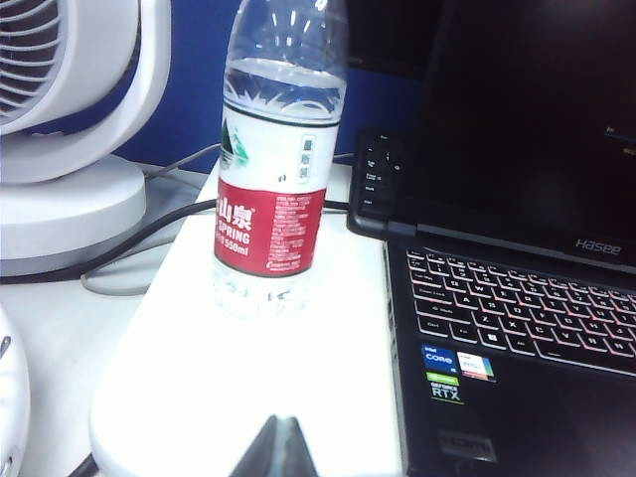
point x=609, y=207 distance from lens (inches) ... 14.6
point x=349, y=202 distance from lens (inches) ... 16.4
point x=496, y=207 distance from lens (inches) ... 14.8
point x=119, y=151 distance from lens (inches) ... 22.4
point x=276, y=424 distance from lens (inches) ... 7.9
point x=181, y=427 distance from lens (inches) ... 7.6
